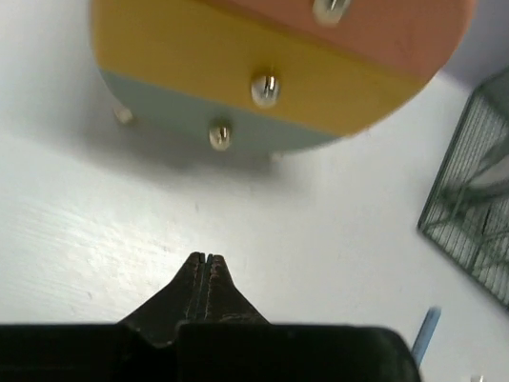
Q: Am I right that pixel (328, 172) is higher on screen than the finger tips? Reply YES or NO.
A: YES
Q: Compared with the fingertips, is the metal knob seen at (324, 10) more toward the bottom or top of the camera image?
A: top
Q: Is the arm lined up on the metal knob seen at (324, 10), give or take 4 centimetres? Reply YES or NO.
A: NO
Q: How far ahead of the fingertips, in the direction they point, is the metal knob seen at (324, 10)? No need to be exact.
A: approx. 0.12 metres
